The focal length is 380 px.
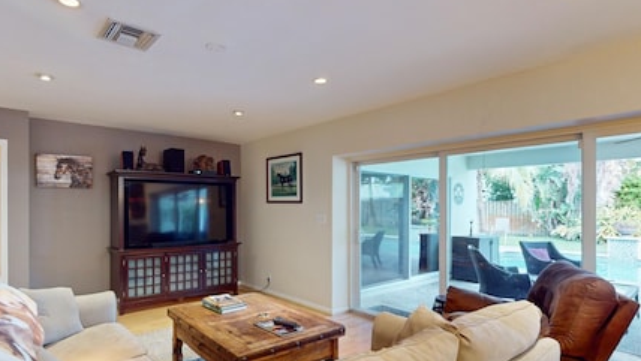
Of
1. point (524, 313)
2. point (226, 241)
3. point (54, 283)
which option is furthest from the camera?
point (226, 241)

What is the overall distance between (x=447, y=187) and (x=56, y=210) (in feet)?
14.0

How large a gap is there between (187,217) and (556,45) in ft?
13.6

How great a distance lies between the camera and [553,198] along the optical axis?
3.16 metres

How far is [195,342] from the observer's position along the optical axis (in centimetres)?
244

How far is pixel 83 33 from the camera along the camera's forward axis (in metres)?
2.10

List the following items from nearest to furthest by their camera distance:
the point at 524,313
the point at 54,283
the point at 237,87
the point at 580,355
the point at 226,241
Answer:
the point at 524,313 → the point at 580,355 → the point at 237,87 → the point at 54,283 → the point at 226,241

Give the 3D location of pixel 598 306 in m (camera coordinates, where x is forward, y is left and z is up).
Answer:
(2.13, -1.41, -0.66)

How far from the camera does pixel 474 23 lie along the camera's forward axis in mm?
2262

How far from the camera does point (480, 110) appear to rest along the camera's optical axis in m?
3.26

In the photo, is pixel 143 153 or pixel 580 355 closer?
pixel 580 355

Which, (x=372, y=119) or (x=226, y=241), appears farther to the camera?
(x=226, y=241)

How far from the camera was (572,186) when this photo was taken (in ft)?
10.1

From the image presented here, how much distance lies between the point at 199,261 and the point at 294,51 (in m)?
3.34

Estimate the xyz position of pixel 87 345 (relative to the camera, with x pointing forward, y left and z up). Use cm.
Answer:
(197, 134, -95)

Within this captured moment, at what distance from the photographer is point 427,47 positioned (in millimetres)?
2550

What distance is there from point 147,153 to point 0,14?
312 cm

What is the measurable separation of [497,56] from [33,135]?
15.0ft

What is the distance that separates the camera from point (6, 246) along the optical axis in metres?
3.39

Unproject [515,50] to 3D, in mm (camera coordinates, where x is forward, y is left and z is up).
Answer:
(2659, -1209, 815)

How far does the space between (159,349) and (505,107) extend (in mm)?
3421

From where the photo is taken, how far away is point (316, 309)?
4519 mm

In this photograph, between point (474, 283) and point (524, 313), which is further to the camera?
point (474, 283)
